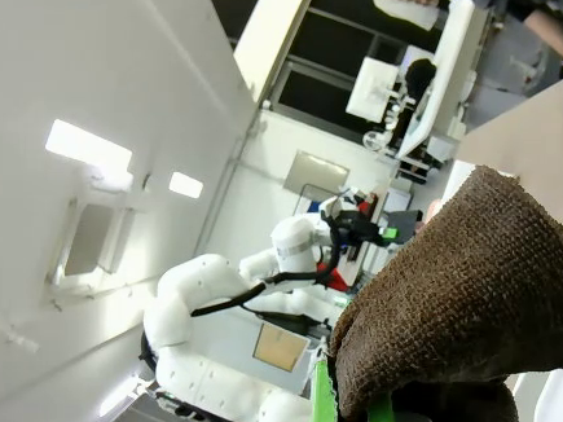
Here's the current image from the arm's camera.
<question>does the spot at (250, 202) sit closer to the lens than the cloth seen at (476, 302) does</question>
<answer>No.</answer>
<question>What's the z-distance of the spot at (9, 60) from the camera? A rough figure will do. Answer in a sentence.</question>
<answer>The spot at (9, 60) is at a depth of 6 feet.</answer>
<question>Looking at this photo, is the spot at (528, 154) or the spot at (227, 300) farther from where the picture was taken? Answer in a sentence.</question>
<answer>Given the spot at (528, 154) and the spot at (227, 300), the farther one from the lens is the spot at (227, 300).</answer>
